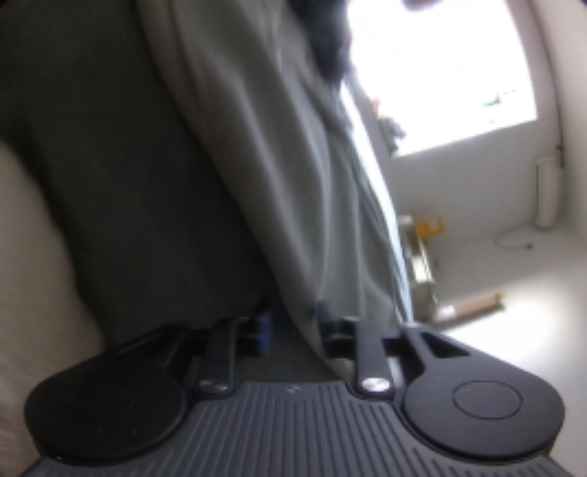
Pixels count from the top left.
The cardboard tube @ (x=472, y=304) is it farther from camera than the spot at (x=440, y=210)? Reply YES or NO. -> NO
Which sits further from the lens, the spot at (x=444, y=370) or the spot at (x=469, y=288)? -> the spot at (x=469, y=288)
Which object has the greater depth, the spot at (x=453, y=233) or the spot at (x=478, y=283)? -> the spot at (x=453, y=233)
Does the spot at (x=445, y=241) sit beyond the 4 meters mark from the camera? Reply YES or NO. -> NO
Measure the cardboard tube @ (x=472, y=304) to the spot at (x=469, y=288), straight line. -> around 0.24 meters
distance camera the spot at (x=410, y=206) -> around 2.42 meters
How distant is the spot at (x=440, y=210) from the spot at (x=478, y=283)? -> around 0.79 meters
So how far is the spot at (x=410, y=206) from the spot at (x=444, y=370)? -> around 2.61 meters
